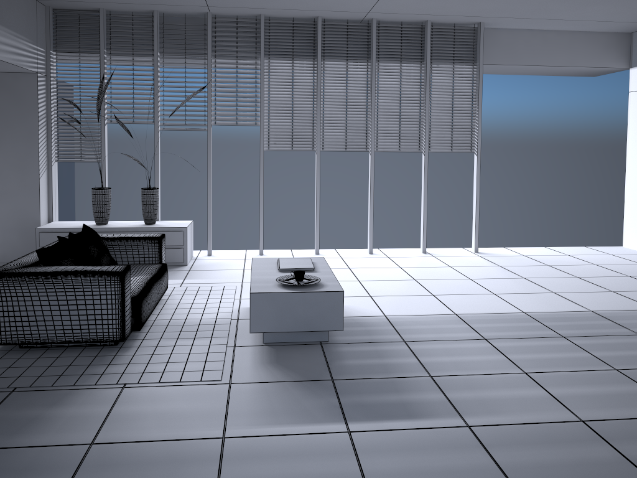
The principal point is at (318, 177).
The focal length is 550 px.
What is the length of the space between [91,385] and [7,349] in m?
0.95

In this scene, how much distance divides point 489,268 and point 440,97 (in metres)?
2.35

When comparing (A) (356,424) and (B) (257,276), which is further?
(B) (257,276)

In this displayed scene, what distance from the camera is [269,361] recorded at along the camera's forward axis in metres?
3.54

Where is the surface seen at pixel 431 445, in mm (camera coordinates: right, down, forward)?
(525, 1246, 2551)

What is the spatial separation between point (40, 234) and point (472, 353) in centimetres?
486

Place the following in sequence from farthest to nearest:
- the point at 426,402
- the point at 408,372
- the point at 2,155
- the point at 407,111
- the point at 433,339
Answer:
1. the point at 407,111
2. the point at 2,155
3. the point at 433,339
4. the point at 408,372
5. the point at 426,402

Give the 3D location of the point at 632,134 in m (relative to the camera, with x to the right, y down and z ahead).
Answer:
(4.43, -0.61, 7.73)

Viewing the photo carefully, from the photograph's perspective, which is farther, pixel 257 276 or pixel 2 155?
pixel 2 155

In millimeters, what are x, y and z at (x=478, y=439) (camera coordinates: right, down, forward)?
(763, 1247, 2613)

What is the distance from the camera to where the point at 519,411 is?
2894mm

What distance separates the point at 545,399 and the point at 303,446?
1418 millimetres

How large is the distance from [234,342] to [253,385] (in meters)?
0.74

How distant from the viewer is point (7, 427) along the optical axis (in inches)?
106

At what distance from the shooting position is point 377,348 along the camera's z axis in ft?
12.4

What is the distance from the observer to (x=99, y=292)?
3628 mm

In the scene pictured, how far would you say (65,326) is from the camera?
3617mm

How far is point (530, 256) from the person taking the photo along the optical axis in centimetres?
717

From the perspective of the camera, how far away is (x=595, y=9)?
6484 mm

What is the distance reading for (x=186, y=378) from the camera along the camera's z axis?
3265 millimetres

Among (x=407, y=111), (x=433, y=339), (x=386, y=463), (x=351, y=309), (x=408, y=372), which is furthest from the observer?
(x=407, y=111)

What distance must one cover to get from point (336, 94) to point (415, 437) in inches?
201

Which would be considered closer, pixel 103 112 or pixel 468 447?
pixel 468 447
